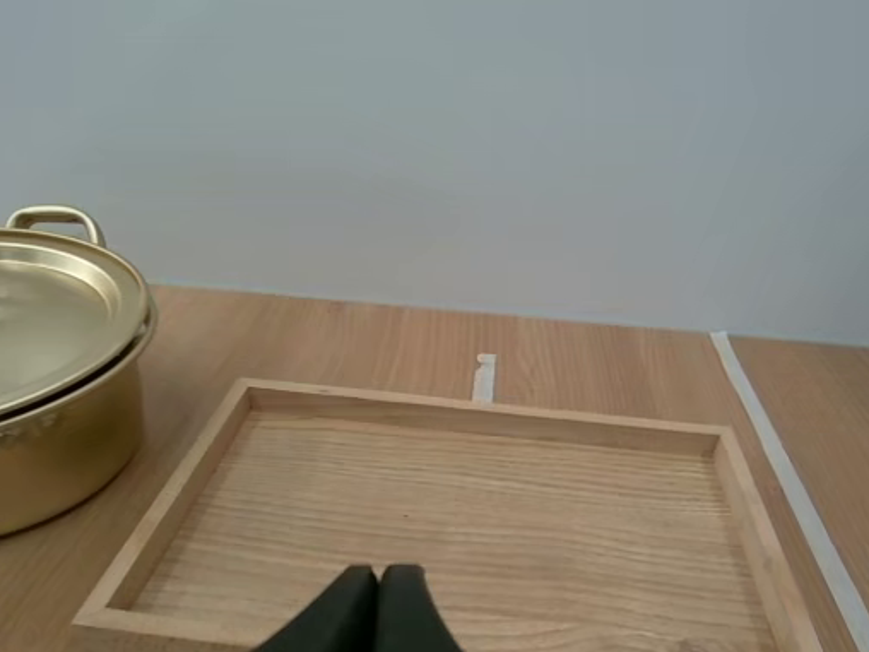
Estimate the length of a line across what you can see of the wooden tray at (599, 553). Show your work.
Physical span ≈ 25.7 cm
Opposite edges: (145, 517), (799, 595)
Span in pixels = √((799 - 145)² + (595 - 517)²) = 659 px
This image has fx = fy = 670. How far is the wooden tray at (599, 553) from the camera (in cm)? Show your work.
Depth = focal length · physical span / span in pixels = 670 · 25.7 / 659 = 26.1 cm
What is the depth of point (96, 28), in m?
0.390
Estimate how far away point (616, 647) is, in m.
0.246
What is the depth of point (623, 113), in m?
0.394
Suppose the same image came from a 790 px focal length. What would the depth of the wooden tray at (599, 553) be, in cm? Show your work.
Depth = focal length · physical span / span in pixels = 790 · 25.7 / 659 = 30.8 cm
